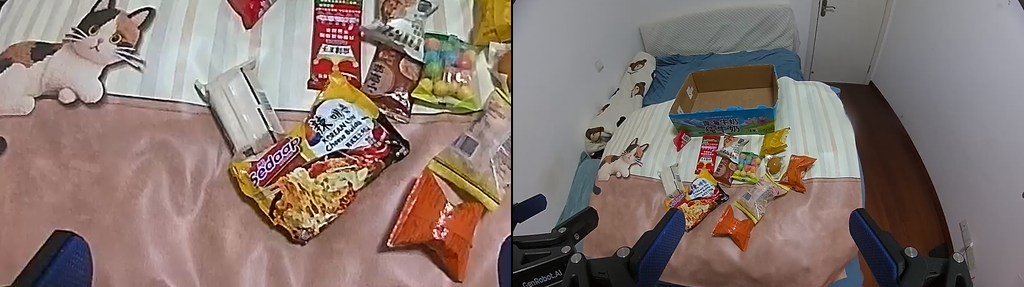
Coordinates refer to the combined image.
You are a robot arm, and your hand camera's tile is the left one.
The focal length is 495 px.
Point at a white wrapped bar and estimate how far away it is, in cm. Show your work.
Position in the image: (239, 106)
Edges: (218, 123), (268, 101)
Size in pixels = sqrt((268 - 218)**2 + (123 - 101)**2) = 55 px
True size ~ 5.8 cm
Distance = focal length * true size / size in pixels = 495 * 5.8 / 55 = 52.2 cm
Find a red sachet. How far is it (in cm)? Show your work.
Position in the image: (336, 38)
Edges: (312, 38), (362, 40)
Size in pixels = sqrt((362 - 312)**2 + (40 - 38)**2) = 50 px
True size ~ 5.5 cm
Distance = focal length * true size / size in pixels = 495 * 5.5 / 50 = 54.5 cm
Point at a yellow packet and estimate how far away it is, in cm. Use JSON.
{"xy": [509, 9], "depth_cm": 51.0}
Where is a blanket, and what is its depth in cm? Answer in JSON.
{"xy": [147, 227], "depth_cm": 47.0}
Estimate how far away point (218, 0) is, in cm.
58.2
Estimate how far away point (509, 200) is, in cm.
43.5
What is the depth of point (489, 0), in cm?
53.2
